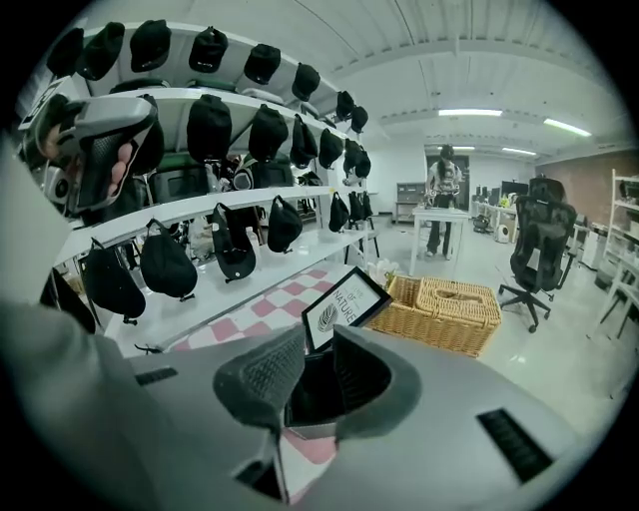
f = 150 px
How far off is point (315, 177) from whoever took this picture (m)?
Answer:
1.47
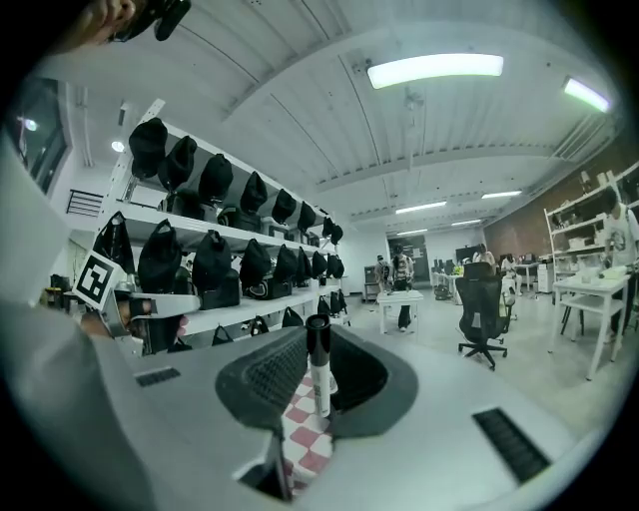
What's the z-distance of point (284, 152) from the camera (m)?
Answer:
1.87
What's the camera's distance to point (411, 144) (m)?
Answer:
1.69
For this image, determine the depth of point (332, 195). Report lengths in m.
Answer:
3.22
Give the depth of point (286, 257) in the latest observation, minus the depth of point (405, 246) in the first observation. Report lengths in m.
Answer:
-1.63
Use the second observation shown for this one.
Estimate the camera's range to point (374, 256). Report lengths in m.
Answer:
4.82
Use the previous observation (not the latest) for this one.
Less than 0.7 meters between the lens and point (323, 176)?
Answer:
no
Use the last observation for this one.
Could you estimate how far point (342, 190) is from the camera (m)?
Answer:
3.05
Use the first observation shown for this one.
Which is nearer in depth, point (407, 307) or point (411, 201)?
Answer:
point (407, 307)
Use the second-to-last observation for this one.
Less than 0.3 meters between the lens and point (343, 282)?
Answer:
no
